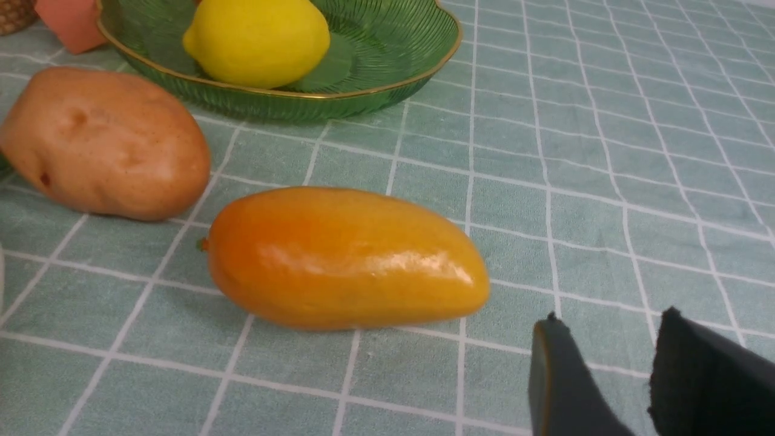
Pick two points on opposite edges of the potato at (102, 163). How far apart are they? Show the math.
Actual size ~ 6.6 cm
Edges: (95, 213), (116, 72)
Apparent size = sqrt((116 - 95)**2 + (213 - 72)**2) = 143 px
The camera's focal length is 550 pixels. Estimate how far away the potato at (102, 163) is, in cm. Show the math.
Depth = focal length * actual size / apparent size = 550 * 6.6 / 143 = 25.4 cm
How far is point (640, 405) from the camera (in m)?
0.241
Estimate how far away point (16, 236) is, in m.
0.257
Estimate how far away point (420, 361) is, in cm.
24.0
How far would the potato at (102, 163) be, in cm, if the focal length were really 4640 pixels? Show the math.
Depth = focal length * actual size / apparent size = 4640 * 6.6 / 143 = 214.2 cm
